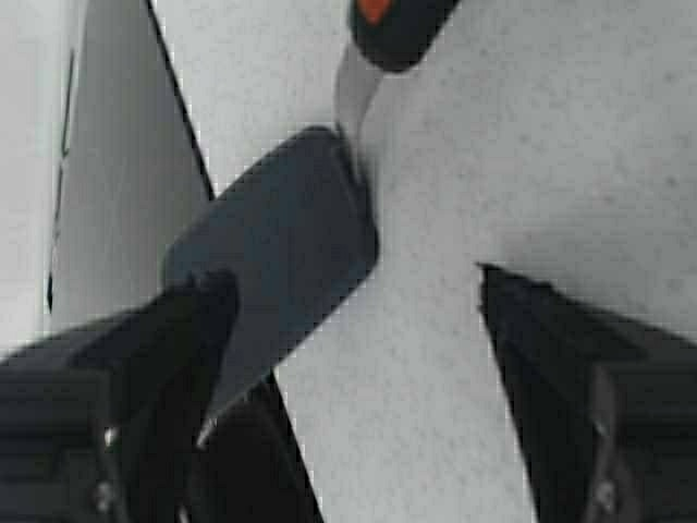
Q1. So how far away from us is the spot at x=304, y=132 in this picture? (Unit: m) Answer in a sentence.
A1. Measured from the camera, the spot at x=304, y=132 is 0.224 m away.

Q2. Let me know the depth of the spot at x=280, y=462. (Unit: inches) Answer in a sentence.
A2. In this image, the depth of the spot at x=280, y=462 is roughly 10.6 in.

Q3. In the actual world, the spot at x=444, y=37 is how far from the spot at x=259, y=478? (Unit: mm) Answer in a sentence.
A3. In the real scene, the spot at x=444, y=37 and the spot at x=259, y=478 are separated by 189 mm, point to point.

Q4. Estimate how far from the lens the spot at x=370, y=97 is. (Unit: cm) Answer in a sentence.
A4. The spot at x=370, y=97 has a depth from the camera of 17.8 cm.

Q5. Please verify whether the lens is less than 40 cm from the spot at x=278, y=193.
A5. yes

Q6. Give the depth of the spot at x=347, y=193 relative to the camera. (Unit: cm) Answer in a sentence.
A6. Looking through the camera, the spot at x=347, y=193 is about 21.0 cm away.

